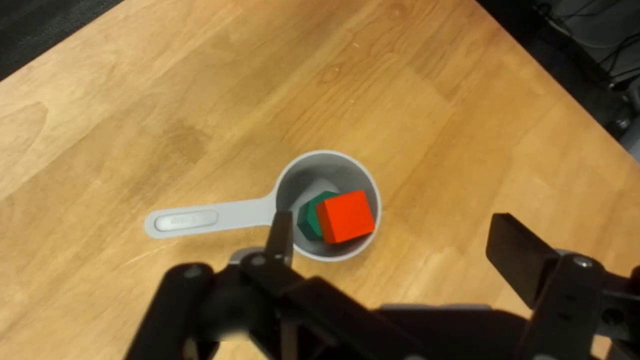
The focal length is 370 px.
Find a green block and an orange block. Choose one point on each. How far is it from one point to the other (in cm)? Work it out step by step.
Green block: at (307, 215), depth ≈ 29.1 cm
Orange block: at (345, 218), depth ≈ 27.0 cm
Offset across the image ≈ 2.9 cm
Depth offset = 29.1 - 27.0 = 2.1 cm
Total distance = √(offset across the image² + depth offset²) = √(2.9² + 2.1²) = 3.6 cm
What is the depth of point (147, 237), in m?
0.290
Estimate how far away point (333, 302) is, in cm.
8.9
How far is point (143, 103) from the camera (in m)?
0.311
